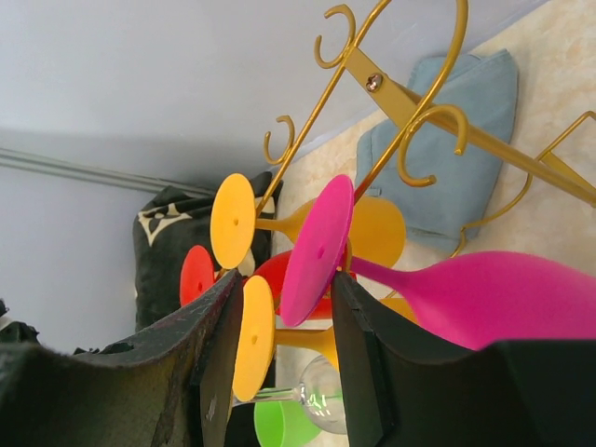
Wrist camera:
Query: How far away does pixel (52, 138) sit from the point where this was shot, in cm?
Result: About 75.9cm
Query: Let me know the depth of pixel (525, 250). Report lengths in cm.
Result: About 41.9cm
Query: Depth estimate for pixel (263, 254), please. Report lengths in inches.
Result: About 33.7in
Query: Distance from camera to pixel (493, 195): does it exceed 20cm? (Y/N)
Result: Y
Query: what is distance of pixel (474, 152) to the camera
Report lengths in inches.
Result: About 18.2in
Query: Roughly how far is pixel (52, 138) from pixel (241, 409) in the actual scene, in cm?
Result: About 69.3cm
